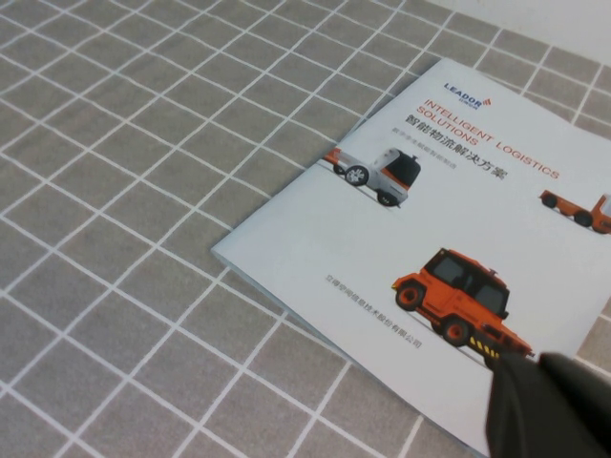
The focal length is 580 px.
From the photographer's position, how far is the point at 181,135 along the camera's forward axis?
0.44 m

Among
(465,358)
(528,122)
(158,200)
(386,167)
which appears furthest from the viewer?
(528,122)

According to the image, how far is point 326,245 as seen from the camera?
0.39 metres

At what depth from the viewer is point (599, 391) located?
0.318 ft

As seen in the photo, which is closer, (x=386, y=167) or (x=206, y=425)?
(x=206, y=425)

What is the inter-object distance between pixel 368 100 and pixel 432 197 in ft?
0.38

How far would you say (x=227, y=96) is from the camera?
1.558 feet

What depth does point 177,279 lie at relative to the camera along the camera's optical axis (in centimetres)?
36.6

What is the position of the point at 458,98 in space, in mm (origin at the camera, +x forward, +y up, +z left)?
(498, 122, -132)

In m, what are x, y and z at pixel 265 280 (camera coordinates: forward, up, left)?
(0.370, -0.025, 0.024)

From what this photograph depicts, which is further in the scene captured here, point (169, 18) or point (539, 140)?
point (169, 18)

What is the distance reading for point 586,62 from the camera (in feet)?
1.79

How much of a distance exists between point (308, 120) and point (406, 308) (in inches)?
7.19

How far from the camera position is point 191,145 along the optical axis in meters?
0.44

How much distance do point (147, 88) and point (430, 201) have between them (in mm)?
243

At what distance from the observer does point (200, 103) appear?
1.532 feet

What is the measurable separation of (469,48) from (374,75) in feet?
0.35

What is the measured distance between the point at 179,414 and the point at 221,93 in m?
0.27

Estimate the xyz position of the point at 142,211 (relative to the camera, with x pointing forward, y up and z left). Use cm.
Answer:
(39.6, 2.1, 11.0)

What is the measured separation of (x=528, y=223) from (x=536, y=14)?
24.6 centimetres

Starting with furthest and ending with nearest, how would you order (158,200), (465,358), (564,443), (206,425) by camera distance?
(158,200)
(465,358)
(206,425)
(564,443)

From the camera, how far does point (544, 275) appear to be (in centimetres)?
39.1

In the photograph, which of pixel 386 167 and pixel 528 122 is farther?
pixel 528 122
